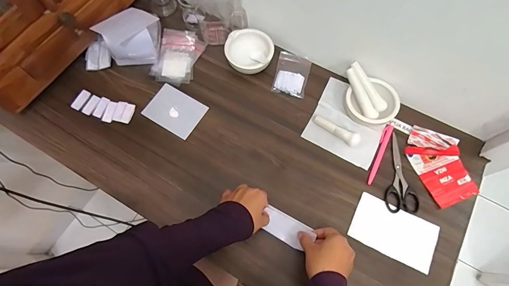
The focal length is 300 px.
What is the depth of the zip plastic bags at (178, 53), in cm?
64.1
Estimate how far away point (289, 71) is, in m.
0.621
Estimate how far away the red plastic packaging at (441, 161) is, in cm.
54.4
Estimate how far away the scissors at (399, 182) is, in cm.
55.1
